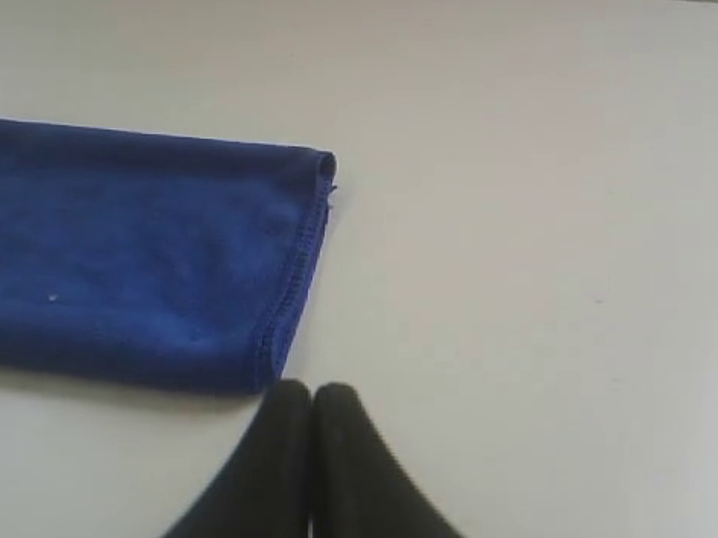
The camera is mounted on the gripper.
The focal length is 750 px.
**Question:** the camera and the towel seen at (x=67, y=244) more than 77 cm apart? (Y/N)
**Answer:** N

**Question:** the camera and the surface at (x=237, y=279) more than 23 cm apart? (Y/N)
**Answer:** Y

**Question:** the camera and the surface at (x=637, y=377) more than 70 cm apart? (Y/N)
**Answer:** N

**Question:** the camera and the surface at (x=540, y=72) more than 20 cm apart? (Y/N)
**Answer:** Y

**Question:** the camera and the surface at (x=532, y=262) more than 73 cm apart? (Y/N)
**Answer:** N

